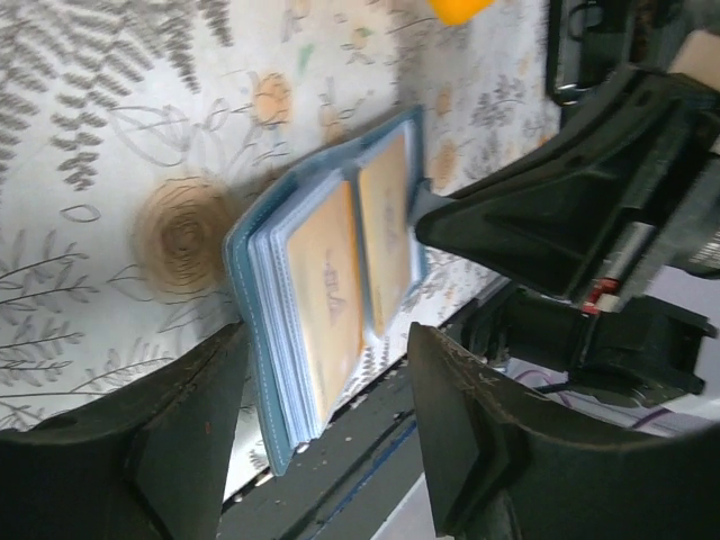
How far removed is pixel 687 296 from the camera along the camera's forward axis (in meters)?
0.65

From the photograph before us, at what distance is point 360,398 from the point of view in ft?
0.90

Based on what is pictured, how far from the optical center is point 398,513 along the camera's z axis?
35.6 centimetres

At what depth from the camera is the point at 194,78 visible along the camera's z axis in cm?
14.1

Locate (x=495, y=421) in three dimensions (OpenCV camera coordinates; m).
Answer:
(0.021, 0.024, 0.077)

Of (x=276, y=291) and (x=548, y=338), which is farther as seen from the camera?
(x=548, y=338)

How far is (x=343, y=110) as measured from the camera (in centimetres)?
20.4

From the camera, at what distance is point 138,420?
72 mm

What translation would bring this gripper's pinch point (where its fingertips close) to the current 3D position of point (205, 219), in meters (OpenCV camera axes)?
(-0.041, -0.037, 0.007)

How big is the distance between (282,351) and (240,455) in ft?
0.21

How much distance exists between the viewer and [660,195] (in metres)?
0.21

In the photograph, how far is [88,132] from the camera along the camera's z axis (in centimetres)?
11.9

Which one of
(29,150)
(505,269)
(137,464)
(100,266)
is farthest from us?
(505,269)

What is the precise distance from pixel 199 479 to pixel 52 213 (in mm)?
75

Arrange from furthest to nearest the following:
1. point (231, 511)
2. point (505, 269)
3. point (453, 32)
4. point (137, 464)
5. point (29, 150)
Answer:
1. point (453, 32)
2. point (505, 269)
3. point (231, 511)
4. point (29, 150)
5. point (137, 464)

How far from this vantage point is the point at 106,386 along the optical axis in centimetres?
13.9

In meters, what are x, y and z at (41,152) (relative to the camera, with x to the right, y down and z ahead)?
(-0.076, -0.028, 0.111)

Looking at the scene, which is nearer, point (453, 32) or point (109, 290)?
point (109, 290)

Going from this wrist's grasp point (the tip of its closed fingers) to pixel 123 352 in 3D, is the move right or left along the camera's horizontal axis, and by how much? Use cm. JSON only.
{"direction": "left", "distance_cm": 6.2}

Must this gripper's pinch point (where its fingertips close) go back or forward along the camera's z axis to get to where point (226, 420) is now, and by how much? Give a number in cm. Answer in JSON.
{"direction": "back", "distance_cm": 3.5}

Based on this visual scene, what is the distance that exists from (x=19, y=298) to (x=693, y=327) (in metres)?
0.43

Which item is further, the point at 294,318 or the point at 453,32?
the point at 453,32

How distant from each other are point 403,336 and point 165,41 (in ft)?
0.71

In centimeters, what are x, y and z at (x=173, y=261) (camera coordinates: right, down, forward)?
(-5.9, -0.3, 14.9)

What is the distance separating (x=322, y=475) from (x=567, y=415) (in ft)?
0.66

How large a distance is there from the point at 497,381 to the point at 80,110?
11.7 centimetres

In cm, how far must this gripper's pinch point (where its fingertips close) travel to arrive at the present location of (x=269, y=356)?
2.6
